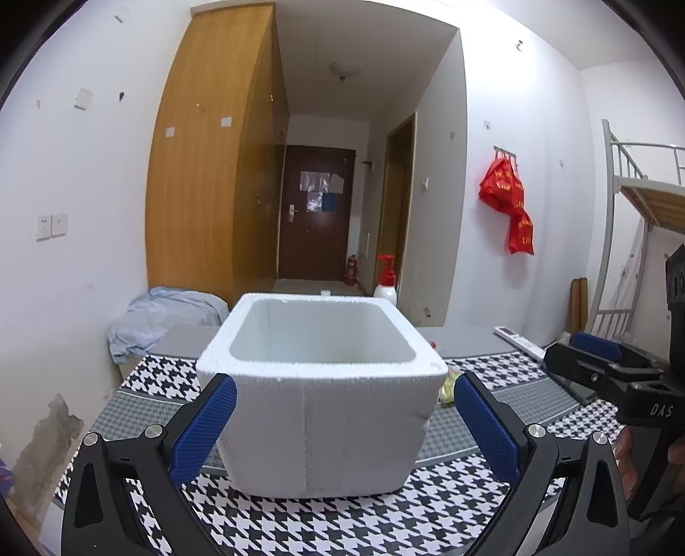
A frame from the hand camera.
Of the spot at pixel (282,110) and the spot at pixel (326,310), the lower depth value goes to the spot at pixel (326,310).
Between the spot at pixel (501,337) and the spot at pixel (343,495), the one that comes first in depth is the spot at pixel (343,495).
The camera sees the spot at pixel (532,271) at a depth of 1538mm.
The spot at pixel (246,208) and the spot at pixel (532,271) sit about 2033mm from each other.
distance from the spot at pixel (343,495) to the spot at pixel (182,149) is roughly 1631mm
Between the spot at pixel (501,337) and the spot at pixel (326,310), the distance is 561mm.
